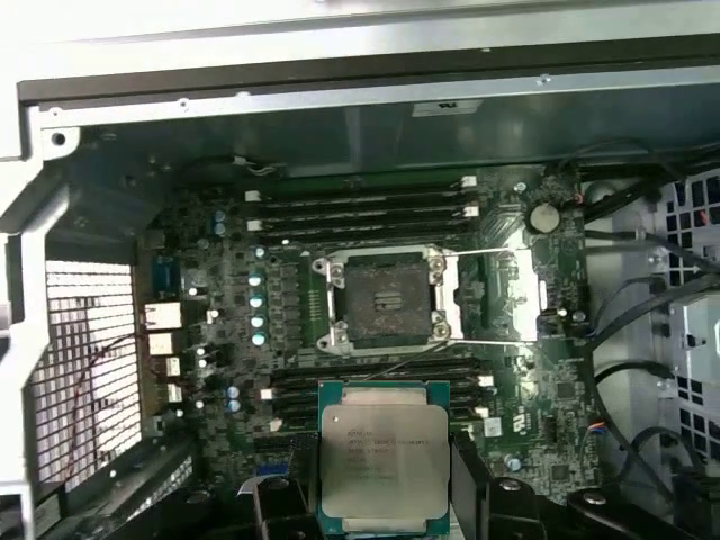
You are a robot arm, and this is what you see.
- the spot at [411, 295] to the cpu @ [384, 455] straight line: 0.173 m
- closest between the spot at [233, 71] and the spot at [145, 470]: The spot at [233, 71]
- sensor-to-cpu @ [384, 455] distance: 0.150 m
